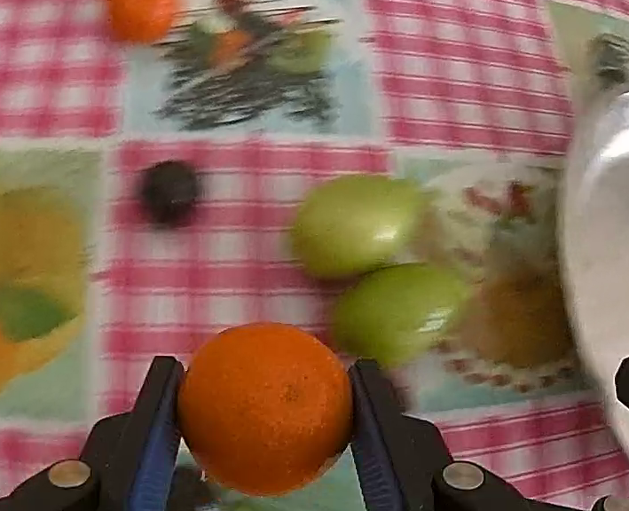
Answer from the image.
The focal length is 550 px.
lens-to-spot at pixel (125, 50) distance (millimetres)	237
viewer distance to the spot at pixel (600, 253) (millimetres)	258
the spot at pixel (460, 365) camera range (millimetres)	225
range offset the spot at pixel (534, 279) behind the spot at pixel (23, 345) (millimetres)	56
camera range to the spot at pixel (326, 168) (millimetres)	239
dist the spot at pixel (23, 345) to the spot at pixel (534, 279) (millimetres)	226
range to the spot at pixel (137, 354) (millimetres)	199
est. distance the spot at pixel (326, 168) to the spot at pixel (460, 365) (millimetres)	104
